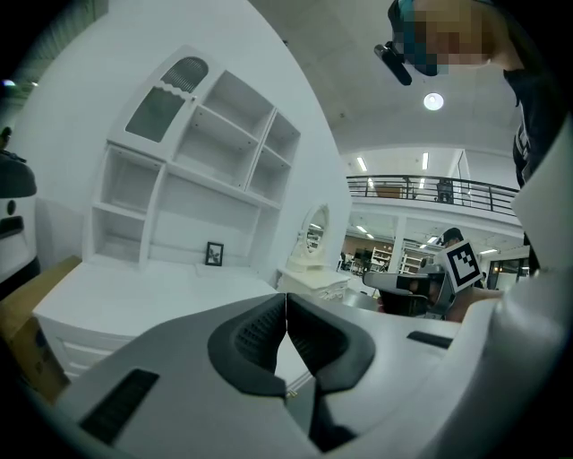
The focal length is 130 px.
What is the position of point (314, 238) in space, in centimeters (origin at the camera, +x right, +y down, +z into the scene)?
(39.1, 15.2, 195.1)

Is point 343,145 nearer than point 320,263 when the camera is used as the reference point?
No

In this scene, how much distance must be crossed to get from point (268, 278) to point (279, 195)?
2.777ft

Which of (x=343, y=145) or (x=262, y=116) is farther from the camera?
(x=343, y=145)

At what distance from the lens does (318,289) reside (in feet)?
3.716

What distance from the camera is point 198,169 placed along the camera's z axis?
0.745 meters

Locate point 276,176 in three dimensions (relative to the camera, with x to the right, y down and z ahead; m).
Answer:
(-0.094, -0.424, 1.057)

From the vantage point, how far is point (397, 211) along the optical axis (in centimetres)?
380.2

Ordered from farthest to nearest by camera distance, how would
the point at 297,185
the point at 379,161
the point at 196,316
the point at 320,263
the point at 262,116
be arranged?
the point at 379,161 → the point at 320,263 → the point at 297,185 → the point at 262,116 → the point at 196,316

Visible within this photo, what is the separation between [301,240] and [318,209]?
467mm

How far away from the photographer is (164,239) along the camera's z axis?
67.0cm

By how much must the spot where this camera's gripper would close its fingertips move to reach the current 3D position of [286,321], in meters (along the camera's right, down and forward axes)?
(-0.009, 0.024, -0.009)

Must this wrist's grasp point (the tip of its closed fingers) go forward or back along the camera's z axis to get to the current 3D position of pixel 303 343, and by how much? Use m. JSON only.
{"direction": "back", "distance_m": 0.027}

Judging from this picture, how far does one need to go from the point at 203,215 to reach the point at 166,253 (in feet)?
1.121

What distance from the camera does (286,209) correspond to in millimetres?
1363

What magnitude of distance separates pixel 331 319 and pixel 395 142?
609.9 centimetres

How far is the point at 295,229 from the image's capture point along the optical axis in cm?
151.8

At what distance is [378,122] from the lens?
3740 mm

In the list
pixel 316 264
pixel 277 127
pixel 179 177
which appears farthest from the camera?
pixel 316 264

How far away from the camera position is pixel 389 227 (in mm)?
5312

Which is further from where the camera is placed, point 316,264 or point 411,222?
point 411,222

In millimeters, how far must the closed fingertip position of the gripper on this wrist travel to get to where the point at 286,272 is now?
1301

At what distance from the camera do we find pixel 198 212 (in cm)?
80.6

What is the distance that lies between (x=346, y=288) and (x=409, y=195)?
4.658 m

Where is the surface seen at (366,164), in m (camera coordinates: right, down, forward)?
(3.268, -2.660, 4.885)

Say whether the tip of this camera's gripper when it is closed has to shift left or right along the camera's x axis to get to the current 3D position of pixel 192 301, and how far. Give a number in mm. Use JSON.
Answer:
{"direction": "left", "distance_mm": 394}

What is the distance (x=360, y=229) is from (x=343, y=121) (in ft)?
16.074
